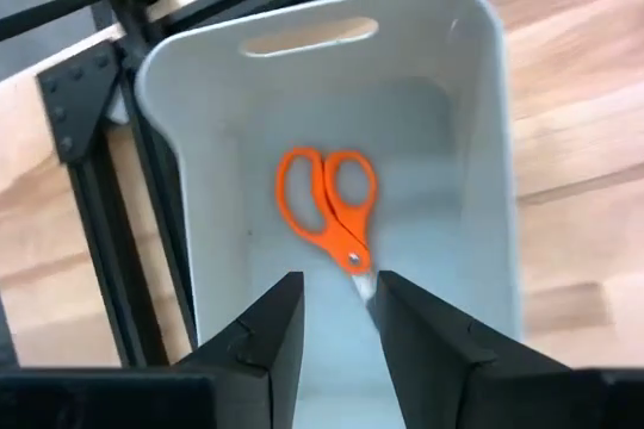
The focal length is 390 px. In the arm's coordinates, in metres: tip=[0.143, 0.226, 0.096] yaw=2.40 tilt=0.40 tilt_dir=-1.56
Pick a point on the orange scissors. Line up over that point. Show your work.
Orange scissors: pixel (332, 221)
Spot straight below the gripper: (380, 240)
Error right in the picture: about -0.027 m
Error up in the picture: about 0.010 m
Picture right, in the arm's axes = (cos(yaw), sin(yaw)) = (cos(2.40), sin(2.40)) = (-0.737, 0.675)
Picture up, in the arm's axes = (-sin(yaw), cos(yaw)) = (-0.675, -0.737)
Move = error right * picture right + error up * picture up = -0.027 * (-0.737, 0.675) + 0.010 * (-0.675, -0.737) = (0.013, -0.026) m
Goal = tip + move = (0.143, 0.226) + (0.013, -0.026) = (0.156, 0.200) m
Distance to move = sqrt(0.013^2 + (-0.026)^2) = 0.029 m
Lined up to begin with (within 0.02 m)? 0.029 >= 0.02, so no
